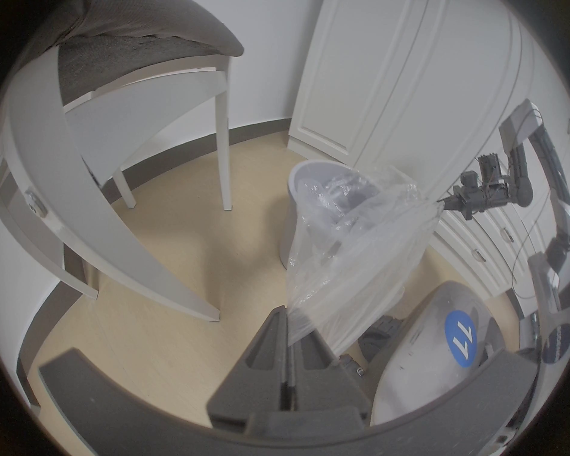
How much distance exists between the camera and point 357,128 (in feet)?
1.840

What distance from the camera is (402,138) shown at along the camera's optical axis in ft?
1.539

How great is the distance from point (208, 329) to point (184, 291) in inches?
8.61

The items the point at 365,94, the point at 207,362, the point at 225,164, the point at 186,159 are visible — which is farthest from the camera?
the point at 186,159

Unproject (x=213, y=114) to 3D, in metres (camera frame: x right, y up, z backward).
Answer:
(-0.325, 0.514, -0.569)

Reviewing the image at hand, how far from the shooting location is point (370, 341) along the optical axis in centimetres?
26.6

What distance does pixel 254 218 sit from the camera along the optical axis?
1.627 feet

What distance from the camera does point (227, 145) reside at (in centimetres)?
33.7

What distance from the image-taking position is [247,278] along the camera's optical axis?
37.8 centimetres

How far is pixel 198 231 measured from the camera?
1.398ft

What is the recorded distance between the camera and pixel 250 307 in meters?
0.338

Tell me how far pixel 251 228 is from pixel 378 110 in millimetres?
662

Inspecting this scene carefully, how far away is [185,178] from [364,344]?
801 mm

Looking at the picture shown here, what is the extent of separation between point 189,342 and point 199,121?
783mm

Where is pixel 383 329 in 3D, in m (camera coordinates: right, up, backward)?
(0.200, -0.208, -0.248)

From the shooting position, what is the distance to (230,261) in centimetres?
39.4

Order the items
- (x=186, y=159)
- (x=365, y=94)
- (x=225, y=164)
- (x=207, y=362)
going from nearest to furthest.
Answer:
(x=207, y=362)
(x=225, y=164)
(x=365, y=94)
(x=186, y=159)

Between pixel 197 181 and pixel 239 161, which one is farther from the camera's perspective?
pixel 239 161

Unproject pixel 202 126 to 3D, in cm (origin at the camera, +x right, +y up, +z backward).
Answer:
(-36.9, 45.3, -56.9)

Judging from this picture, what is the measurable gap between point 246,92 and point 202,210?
0.637m

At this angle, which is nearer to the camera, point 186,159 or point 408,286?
point 408,286

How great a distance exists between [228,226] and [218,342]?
31.4 cm
